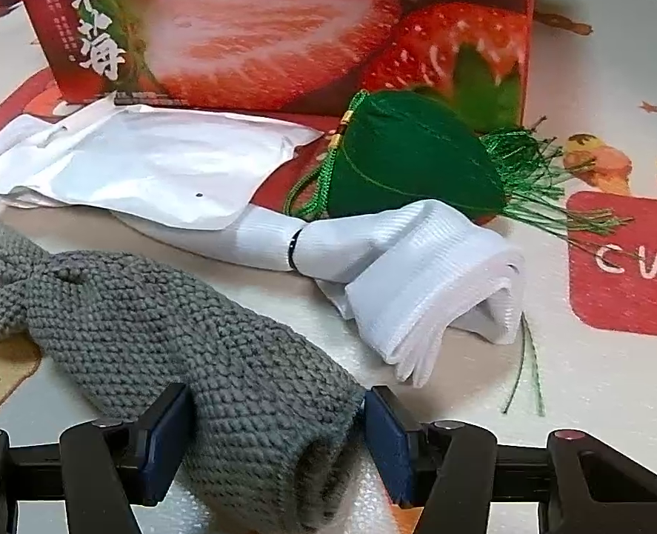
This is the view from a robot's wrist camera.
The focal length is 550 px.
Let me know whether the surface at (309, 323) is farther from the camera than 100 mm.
yes
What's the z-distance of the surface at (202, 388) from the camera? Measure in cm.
13.2 cm
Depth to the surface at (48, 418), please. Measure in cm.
18.6 cm
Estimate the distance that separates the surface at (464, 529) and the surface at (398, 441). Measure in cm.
4.1 cm
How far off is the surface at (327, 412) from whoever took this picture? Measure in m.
0.130 m
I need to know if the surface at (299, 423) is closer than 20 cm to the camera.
yes
